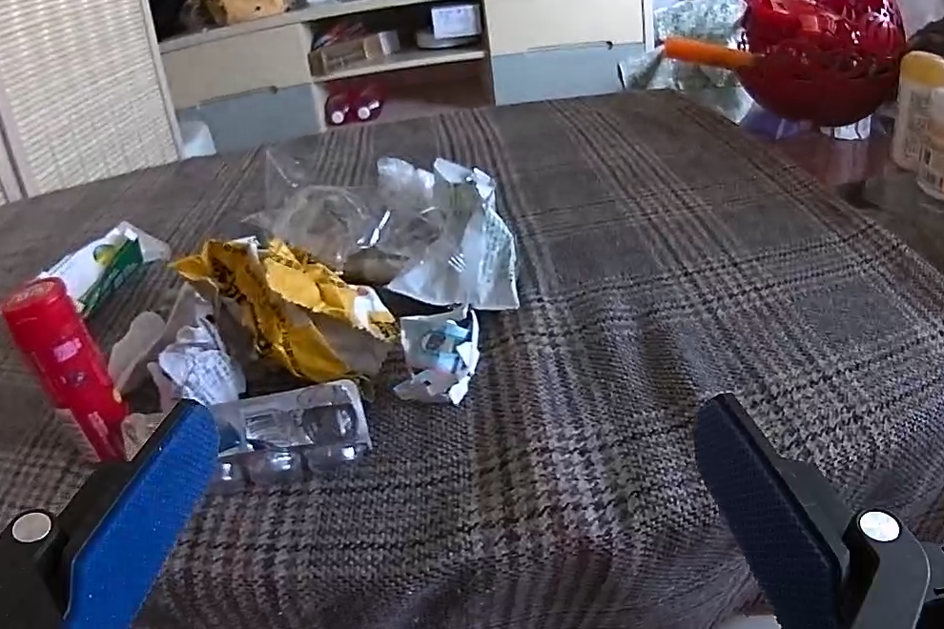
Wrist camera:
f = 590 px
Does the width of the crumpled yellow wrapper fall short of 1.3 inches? No
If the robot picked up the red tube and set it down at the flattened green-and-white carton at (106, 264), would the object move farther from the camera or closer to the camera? farther
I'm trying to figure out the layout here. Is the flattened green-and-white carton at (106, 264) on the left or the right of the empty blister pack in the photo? left
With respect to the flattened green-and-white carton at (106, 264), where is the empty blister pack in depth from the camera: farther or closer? closer
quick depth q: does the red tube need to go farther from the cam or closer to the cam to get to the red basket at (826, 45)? farther
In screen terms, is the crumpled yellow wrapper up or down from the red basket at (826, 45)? down
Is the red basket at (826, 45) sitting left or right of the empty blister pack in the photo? right
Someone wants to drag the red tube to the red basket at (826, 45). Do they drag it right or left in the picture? right
